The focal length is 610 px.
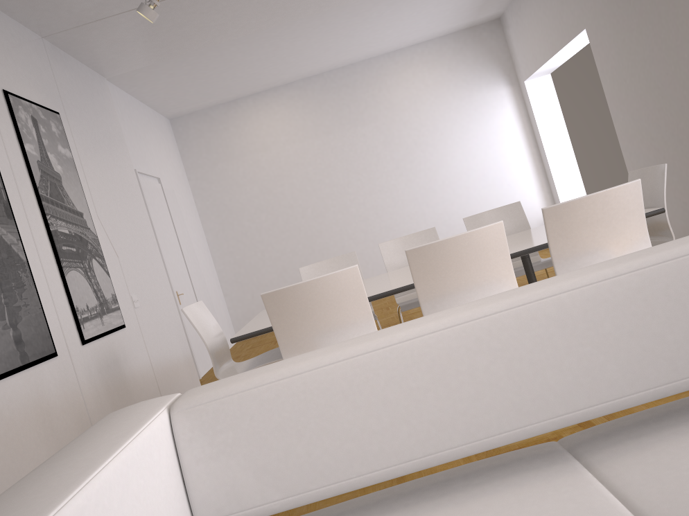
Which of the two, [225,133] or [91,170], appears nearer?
[91,170]

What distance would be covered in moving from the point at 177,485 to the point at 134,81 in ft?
22.3

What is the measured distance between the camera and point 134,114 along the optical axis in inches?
294

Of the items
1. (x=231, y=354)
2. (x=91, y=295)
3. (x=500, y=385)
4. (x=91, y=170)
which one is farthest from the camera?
(x=231, y=354)

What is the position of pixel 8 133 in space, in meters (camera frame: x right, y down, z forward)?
(-2.18, -0.81, 3.97)

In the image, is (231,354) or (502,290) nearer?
(502,290)

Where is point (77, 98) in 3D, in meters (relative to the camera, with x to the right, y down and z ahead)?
(-2.33, -1.40, 5.34)

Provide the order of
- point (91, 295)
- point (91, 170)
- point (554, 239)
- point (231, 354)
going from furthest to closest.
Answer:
point (231, 354), point (91, 170), point (91, 295), point (554, 239)

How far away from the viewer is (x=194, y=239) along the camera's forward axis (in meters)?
8.56

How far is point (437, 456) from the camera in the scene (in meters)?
1.18

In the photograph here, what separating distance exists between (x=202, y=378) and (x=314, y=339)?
4343mm

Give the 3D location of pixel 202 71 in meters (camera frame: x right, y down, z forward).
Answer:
(-1.74, -2.29, 7.50)

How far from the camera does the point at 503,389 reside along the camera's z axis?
1182 millimetres

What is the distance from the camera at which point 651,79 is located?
5654mm

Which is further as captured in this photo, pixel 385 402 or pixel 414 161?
pixel 414 161

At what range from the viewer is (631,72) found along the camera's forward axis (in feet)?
19.5

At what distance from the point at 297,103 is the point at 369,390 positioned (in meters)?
8.43

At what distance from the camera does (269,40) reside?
7.11 metres

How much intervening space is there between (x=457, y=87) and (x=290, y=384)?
8.62m

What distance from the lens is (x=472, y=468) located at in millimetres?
1310

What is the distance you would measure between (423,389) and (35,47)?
189 inches

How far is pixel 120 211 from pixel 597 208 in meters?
4.21

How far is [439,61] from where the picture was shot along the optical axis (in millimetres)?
9149
